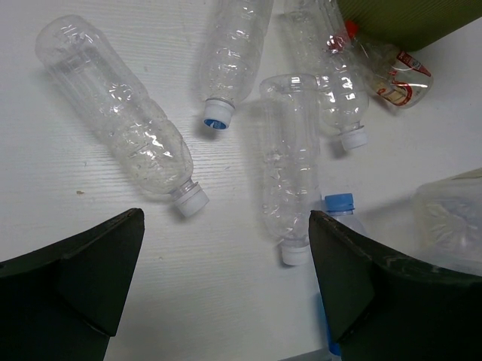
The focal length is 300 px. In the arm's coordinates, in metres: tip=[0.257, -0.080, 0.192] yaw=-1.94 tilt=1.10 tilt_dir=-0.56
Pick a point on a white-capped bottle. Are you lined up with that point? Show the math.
White-capped bottle: at (290, 139)
Going straight down, the gripper lands at: (171, 227)
Error right in the picture ≈ 0.115 m
Error up in the picture ≈ 0.095 m
Picture right, in the arm's axes = (cos(yaw), sin(yaw)) = (cos(-1.94), sin(-1.94)) = (-0.361, -0.933)
Picture up, in the arm's axes = (-sin(yaw), cos(yaw)) = (0.933, -0.361)
Move = error right × picture right + error up × picture up = 0.115 × (-0.361, -0.933) + 0.095 × (0.933, -0.361) = (0.047, -0.142) m
New position = tip + move = (0.257, -0.080) + (0.047, -0.142) = (0.304, -0.222) m
Distance to move = √(0.047² + (-0.142)²) = 0.150 m
Lined up (within 0.02 m)? 0.150 ≥ 0.02, so no
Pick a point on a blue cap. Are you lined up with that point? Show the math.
Blue cap: at (337, 202)
Going straight down, the gripper lands at: (171, 227)
Error right in the picture ≈ 0.181 m
Error up in the picture ≈ 0.029 m
Picture right, in the arm's axes = (cos(yaw), sin(yaw)) = (cos(-1.94), sin(-1.94)) = (-0.361, -0.933)
Picture up, in the arm's axes = (-sin(yaw), cos(yaw)) = (0.933, -0.361)
Move = error right × picture right + error up × picture up = 0.181 × (-0.361, -0.933) + 0.029 × (0.933, -0.361) = (-0.038, -0.179) m
New position = tip + move = (0.257, -0.080) + (-0.038, -0.179) = (0.219, -0.259) m
Distance to move = √((-0.038)² + (-0.179)²) = 0.183 m
Lined up (within 0.02 m)? 0.183 ≥ 0.02, so no
